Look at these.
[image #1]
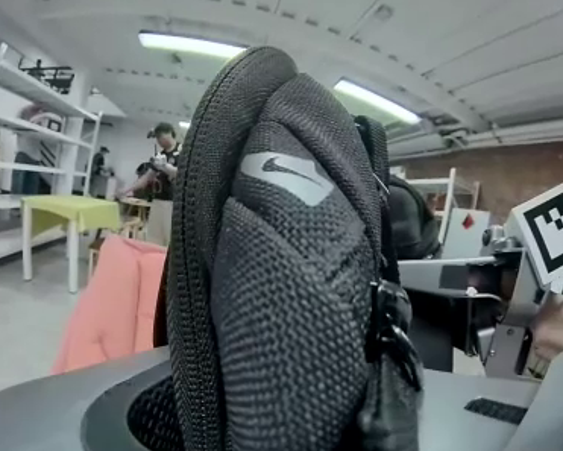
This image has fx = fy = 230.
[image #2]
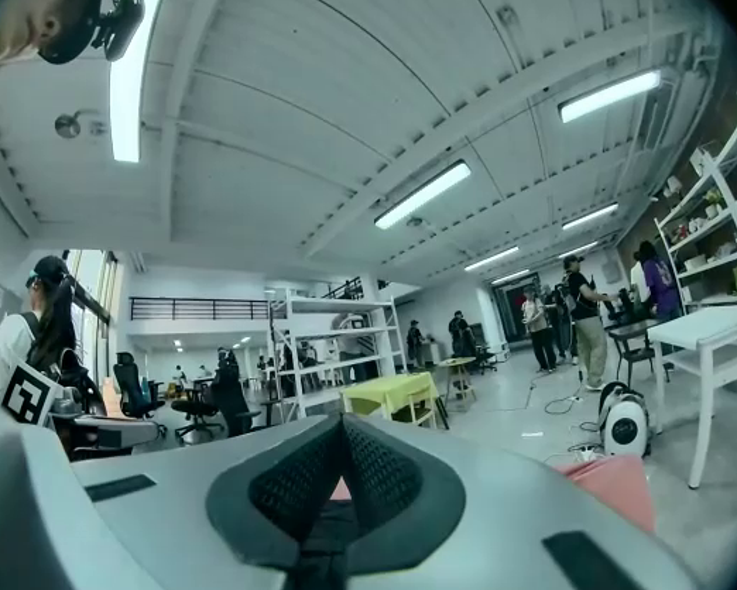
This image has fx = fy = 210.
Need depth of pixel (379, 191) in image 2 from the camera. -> Around 2.24 metres
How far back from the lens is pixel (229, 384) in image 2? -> Around 1.84 metres
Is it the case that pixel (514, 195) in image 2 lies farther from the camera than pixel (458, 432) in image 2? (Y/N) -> Y
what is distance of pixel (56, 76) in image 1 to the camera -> Around 3.99 metres
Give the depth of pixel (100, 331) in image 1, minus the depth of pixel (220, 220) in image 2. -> -1.80 metres
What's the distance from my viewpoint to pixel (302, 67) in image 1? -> Around 2.70 metres
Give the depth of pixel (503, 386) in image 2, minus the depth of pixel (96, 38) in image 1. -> 1.39 metres
